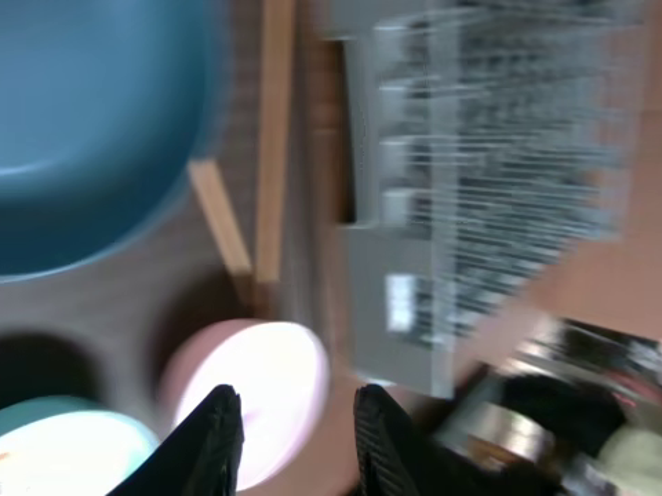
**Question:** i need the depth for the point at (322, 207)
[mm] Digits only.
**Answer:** 379

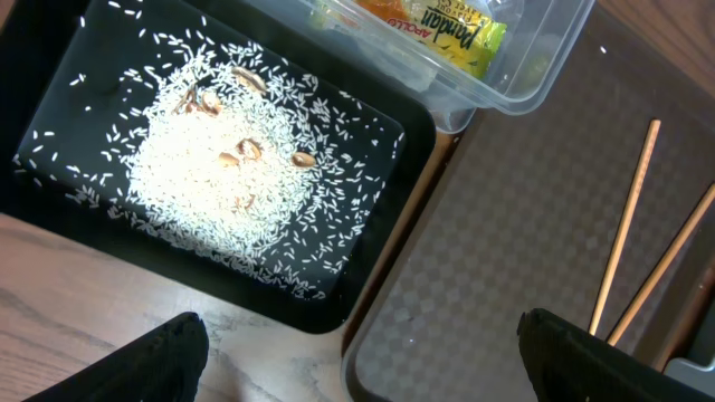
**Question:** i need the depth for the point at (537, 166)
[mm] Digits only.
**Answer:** 332

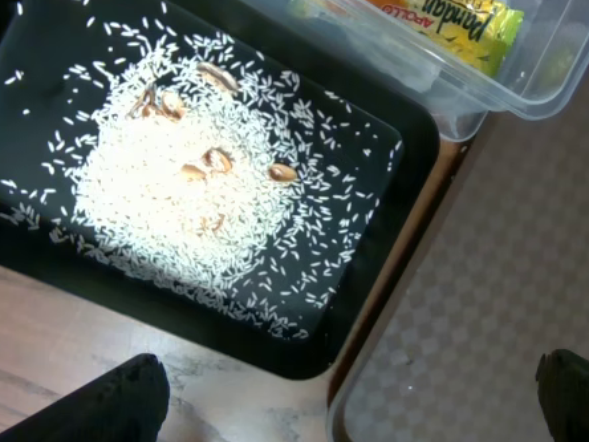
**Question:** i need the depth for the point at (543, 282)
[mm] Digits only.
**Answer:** 316

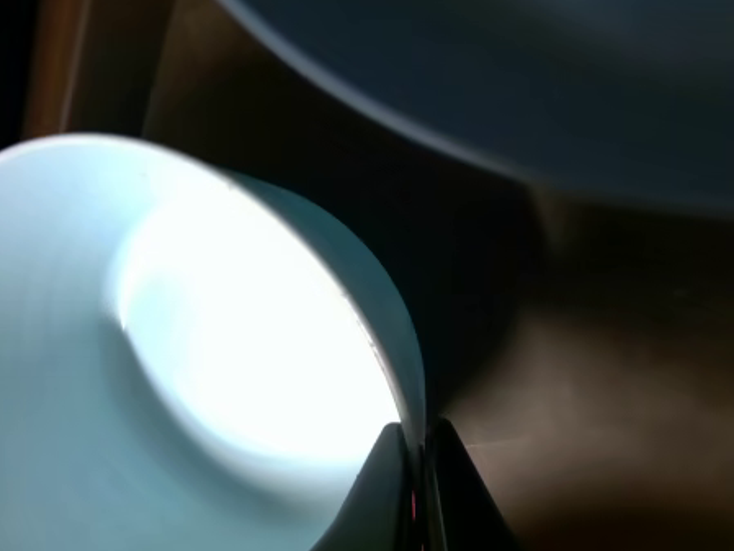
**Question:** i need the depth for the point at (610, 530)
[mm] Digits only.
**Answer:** 125

